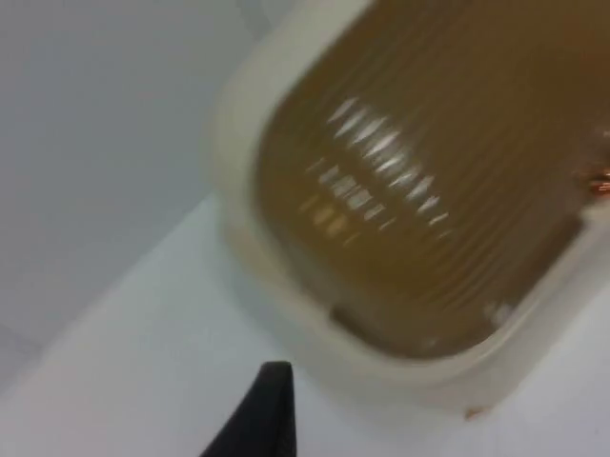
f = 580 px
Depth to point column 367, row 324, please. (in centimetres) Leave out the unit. 35.2
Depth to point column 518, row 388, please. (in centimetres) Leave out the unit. 42.4
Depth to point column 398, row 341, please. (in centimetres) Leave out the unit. 34.5
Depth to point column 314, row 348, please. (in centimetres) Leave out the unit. 51.4
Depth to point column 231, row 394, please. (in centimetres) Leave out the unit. 52.8
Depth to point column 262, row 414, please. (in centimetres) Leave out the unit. 12.2
